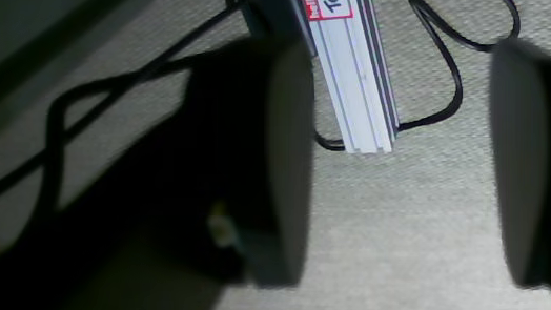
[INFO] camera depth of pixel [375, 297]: 103.9cm.
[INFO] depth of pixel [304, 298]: 111.0cm.
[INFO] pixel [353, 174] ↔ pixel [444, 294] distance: 30.1cm.
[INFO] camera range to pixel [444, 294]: 97.7cm.
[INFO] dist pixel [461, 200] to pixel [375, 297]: 30.2cm.
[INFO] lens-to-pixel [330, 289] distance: 106.4cm.
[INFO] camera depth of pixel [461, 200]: 82.2cm.
